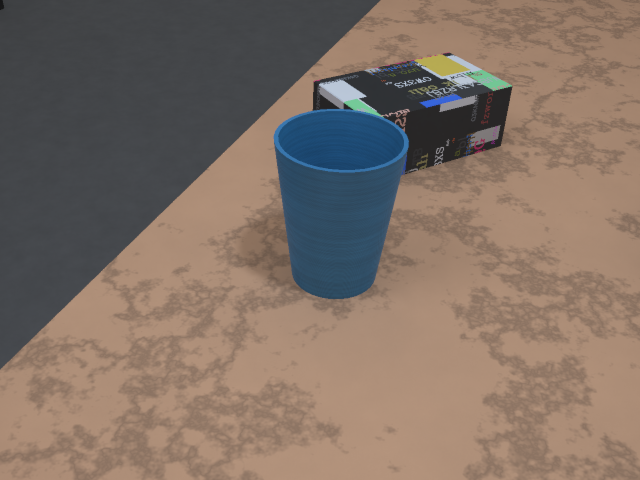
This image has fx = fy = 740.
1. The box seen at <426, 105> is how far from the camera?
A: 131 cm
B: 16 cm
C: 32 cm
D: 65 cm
D
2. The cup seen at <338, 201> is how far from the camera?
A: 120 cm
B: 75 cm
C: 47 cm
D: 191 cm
C
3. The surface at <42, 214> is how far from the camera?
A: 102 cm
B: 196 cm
B
